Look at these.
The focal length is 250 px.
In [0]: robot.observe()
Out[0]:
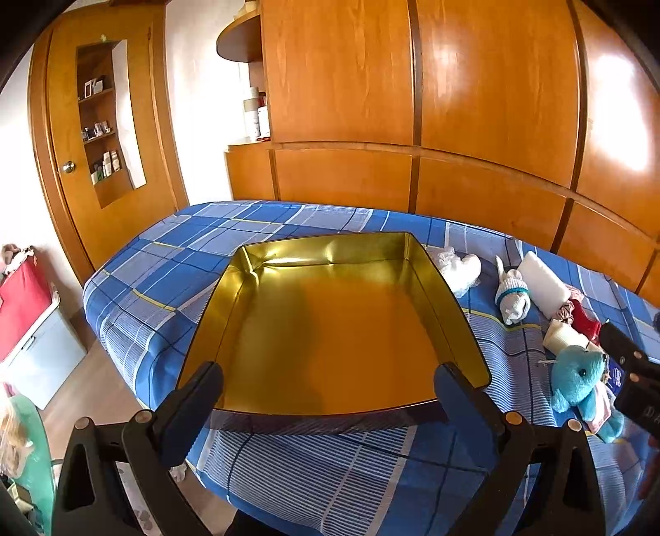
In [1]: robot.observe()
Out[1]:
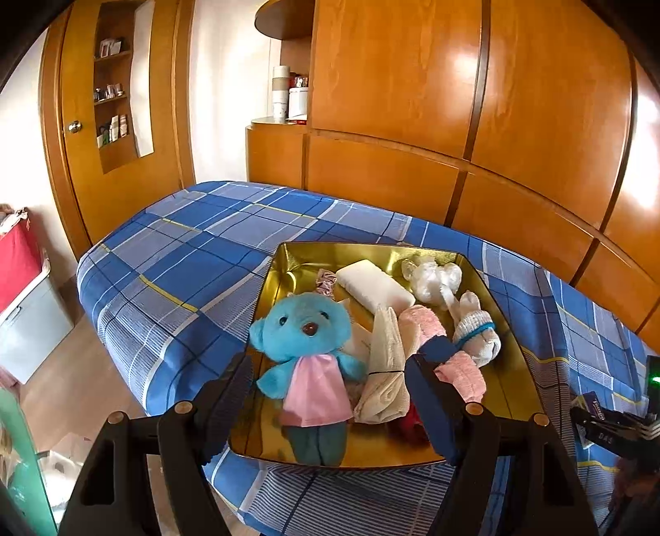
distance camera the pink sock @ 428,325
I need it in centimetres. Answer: 24.5
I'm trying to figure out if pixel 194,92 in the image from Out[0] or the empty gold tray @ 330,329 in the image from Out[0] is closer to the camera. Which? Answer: empty gold tray @ 330,329 in the image from Out[0]
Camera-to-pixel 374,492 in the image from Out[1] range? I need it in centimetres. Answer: 15.4
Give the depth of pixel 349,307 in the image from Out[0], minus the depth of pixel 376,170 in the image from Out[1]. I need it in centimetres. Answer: -20.9
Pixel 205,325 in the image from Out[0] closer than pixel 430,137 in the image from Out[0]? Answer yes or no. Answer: Yes.
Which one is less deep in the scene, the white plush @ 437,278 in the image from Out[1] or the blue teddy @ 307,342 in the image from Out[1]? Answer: blue teddy
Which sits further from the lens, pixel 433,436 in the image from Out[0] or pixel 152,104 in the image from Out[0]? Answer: pixel 152,104 in the image from Out[0]
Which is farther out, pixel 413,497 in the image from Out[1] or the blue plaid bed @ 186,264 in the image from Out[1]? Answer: blue plaid bed @ 186,264 in the image from Out[1]
